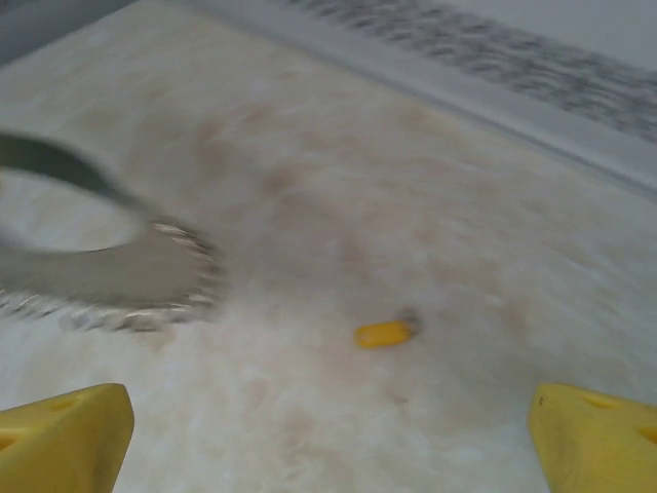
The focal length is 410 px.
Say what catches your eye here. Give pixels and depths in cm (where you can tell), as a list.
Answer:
- key (384, 335): 34.6 cm
- keyring (103, 276)

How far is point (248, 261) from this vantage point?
40.1cm

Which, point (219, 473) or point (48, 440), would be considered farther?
point (219, 473)

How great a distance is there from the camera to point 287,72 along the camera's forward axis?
578mm

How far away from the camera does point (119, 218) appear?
1.421ft

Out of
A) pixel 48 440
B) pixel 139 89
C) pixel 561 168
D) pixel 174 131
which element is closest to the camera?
pixel 48 440

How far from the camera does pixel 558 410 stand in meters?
0.082

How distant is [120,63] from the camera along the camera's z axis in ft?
1.960

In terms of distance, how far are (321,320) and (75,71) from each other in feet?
1.773

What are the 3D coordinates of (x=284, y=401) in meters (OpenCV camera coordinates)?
(-0.036, 0.122, 0.327)

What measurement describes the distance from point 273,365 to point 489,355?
0.606 feet

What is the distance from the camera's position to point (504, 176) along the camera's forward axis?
0.461 meters

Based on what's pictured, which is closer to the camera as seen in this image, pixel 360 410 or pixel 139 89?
pixel 360 410

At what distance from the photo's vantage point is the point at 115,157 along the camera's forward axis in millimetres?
486

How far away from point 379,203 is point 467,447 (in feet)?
0.810

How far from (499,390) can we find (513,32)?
385mm

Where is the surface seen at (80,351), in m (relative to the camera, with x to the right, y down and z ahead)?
(-0.218, 0.089, 0.351)

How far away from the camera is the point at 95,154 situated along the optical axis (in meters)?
0.488
